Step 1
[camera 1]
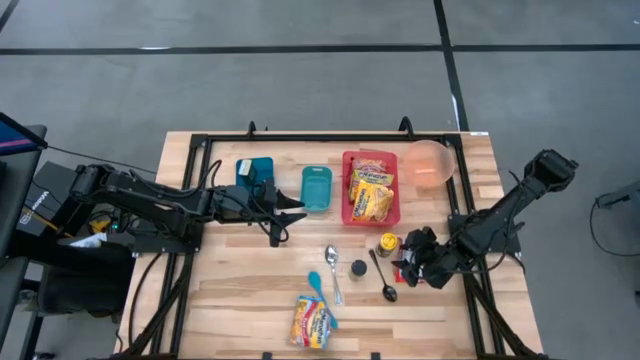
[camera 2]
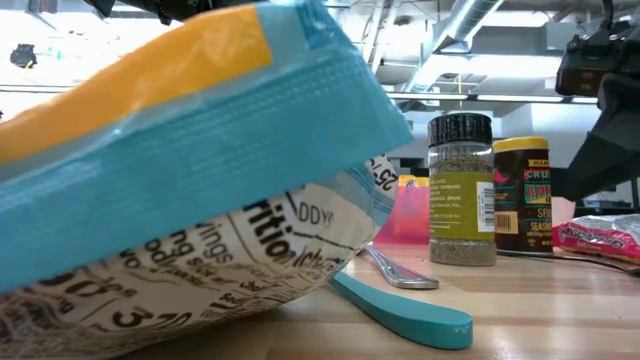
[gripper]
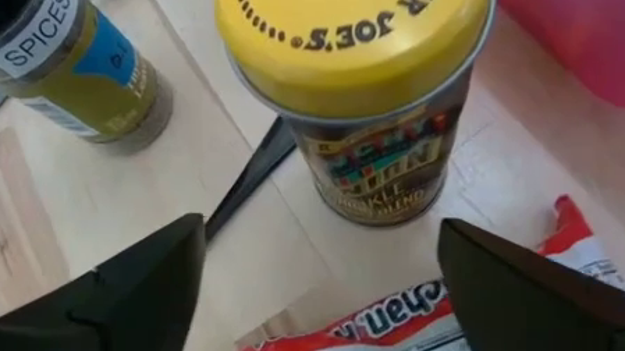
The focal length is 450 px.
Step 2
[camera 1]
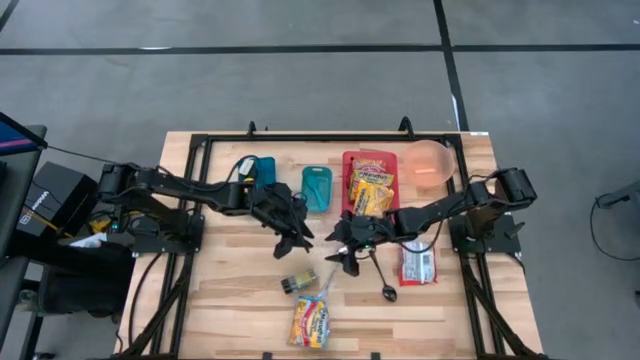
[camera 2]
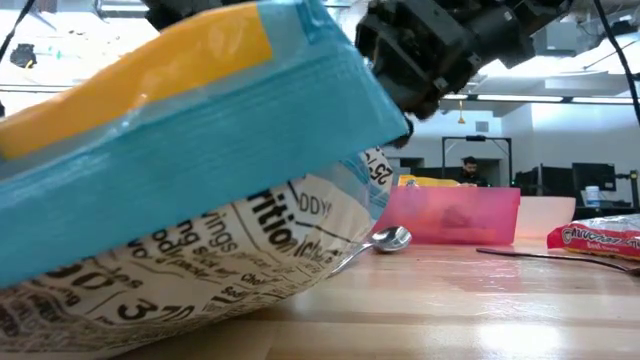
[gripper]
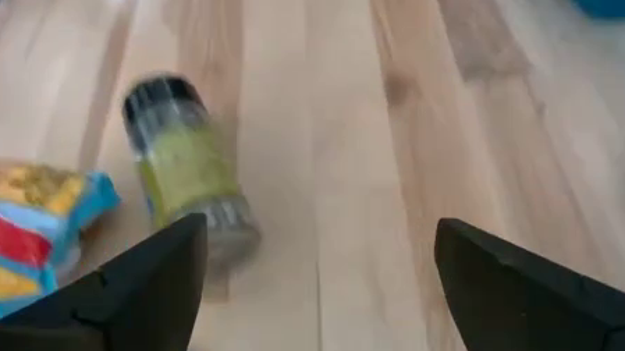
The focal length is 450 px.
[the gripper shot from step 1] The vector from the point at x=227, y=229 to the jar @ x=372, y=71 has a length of 12.4 cm.
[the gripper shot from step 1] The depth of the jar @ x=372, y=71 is 6.7 cm.
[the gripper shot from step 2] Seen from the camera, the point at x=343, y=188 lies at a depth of 23.6 cm.
